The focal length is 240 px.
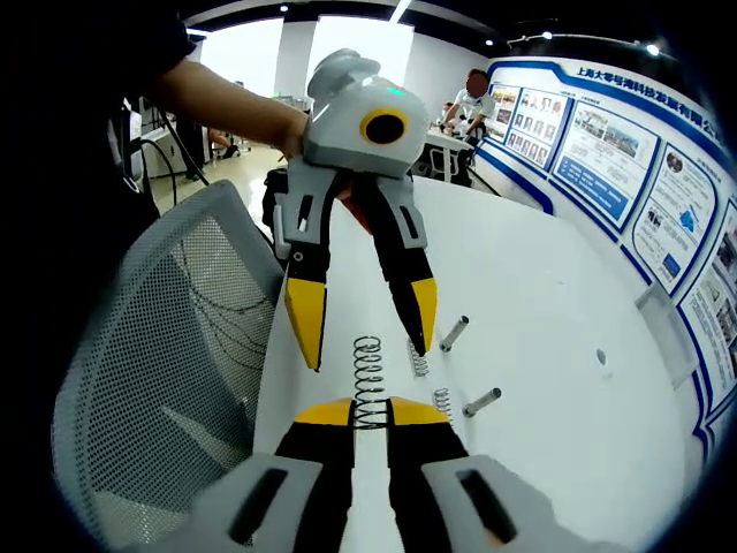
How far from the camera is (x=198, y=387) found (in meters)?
0.18

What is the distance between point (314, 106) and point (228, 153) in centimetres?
392.5

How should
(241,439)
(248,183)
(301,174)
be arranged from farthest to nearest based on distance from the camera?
1. (248,183)
2. (241,439)
3. (301,174)

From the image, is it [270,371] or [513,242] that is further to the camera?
[513,242]

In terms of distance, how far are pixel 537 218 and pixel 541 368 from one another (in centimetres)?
72.1

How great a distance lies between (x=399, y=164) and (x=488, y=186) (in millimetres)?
4086

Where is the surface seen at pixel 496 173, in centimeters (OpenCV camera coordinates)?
(195.0, -176.0, 318.0)

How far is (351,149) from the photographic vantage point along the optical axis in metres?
0.13

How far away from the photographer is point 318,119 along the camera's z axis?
0.377 ft

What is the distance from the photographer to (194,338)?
198 millimetres

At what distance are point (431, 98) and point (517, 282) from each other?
14.594 feet

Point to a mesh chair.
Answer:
(174, 345)

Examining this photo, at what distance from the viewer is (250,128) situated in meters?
0.18

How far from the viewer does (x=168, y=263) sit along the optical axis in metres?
0.17

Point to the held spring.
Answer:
[369,373]

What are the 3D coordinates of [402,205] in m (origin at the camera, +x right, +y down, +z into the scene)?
(0.021, -0.056, 0.164)

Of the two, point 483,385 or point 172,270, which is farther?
point 483,385

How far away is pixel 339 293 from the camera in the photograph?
33.1cm

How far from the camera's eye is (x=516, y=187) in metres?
2.76
